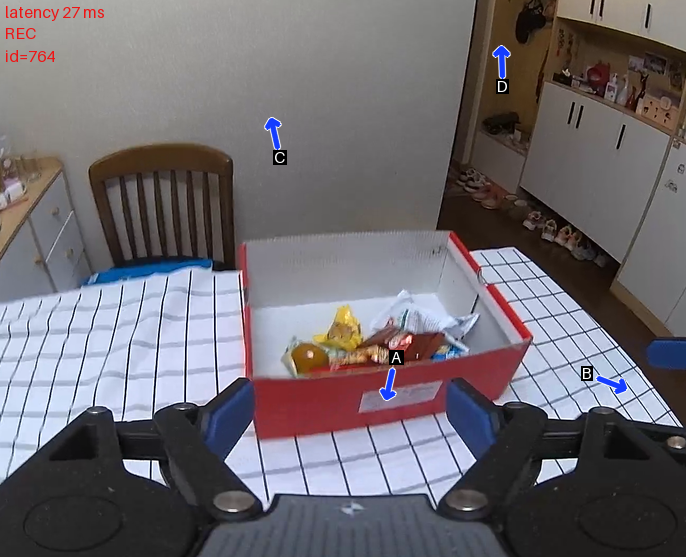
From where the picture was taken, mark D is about 247.5 cm away.
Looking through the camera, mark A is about 35.3 cm away.
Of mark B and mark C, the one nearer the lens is mark B.
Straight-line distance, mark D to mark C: 237.9 cm.
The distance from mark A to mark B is 36.5 cm.
